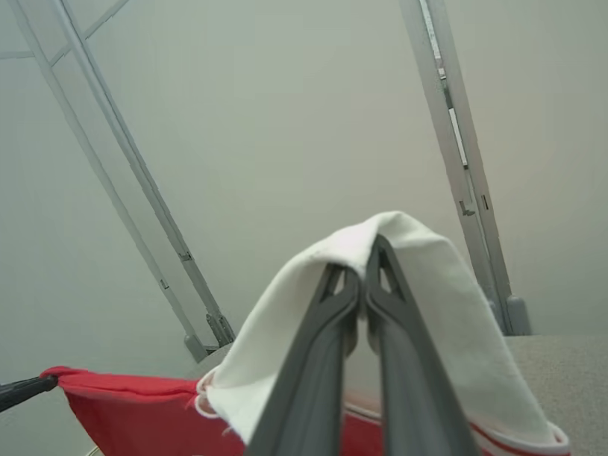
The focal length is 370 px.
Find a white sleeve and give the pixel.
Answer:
(440, 301)

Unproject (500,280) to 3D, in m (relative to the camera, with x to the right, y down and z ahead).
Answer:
(0.445, 0.121, 0.787)

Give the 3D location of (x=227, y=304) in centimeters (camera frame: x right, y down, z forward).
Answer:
(-26.2, 26.7, 134.3)

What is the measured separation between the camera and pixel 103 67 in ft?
3.863

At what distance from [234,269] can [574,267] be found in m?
0.955

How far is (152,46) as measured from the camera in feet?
3.406

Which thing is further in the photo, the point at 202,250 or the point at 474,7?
the point at 202,250

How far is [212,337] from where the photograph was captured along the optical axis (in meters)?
1.421

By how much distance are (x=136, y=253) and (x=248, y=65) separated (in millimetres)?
753

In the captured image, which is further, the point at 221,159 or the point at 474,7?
the point at 221,159

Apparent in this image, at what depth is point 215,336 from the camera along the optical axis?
1415 mm

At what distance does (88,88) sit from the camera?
117.4cm

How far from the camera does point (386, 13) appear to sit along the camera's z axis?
687mm

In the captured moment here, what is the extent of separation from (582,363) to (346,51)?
2.265ft

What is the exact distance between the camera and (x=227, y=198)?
1.126 m

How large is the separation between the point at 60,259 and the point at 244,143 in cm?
61.6

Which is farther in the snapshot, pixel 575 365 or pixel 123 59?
pixel 123 59

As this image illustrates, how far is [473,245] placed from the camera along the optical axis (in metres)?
0.783
